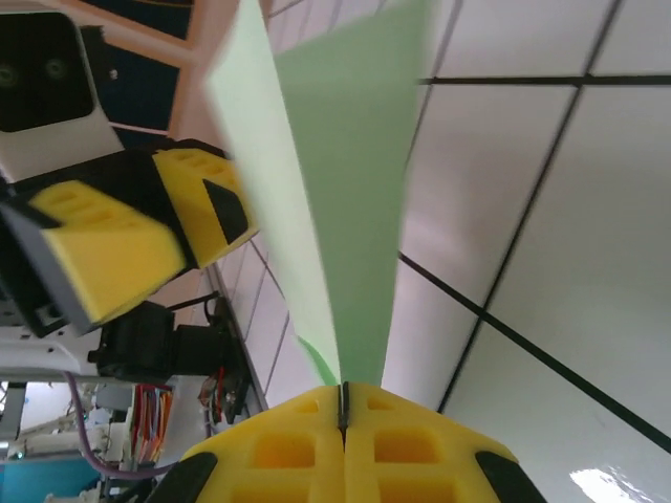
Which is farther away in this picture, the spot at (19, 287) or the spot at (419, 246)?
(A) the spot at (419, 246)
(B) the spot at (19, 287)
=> (A) the spot at (419, 246)
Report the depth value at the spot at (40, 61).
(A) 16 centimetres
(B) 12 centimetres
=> (A) 16 centimetres
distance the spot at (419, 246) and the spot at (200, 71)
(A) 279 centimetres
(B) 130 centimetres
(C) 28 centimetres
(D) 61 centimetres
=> (D) 61 centimetres
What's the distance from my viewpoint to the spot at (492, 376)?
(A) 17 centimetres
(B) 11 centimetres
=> (A) 17 centimetres
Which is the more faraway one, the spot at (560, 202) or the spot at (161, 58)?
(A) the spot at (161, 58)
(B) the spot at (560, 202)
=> (A) the spot at (161, 58)
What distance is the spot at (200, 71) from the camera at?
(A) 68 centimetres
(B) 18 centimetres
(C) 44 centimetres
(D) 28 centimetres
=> (A) 68 centimetres
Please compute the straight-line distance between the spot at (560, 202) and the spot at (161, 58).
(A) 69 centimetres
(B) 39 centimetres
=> (A) 69 centimetres
